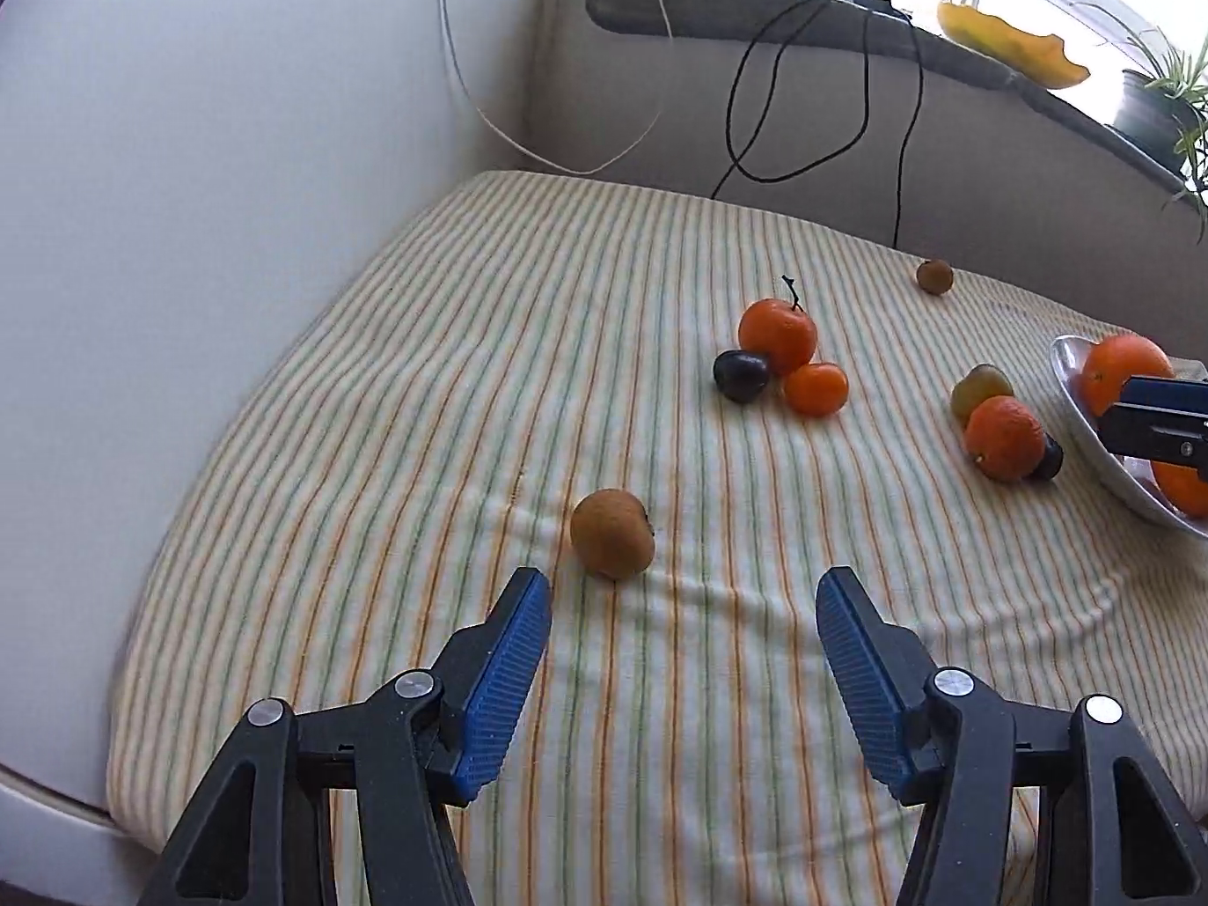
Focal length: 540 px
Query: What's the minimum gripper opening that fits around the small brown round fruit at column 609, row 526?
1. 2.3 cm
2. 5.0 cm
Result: 1.
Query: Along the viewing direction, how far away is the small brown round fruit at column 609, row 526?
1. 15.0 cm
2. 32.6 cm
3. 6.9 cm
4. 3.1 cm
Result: 1.
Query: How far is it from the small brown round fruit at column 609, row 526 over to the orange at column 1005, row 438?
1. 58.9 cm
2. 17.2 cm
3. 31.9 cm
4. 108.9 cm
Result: 2.
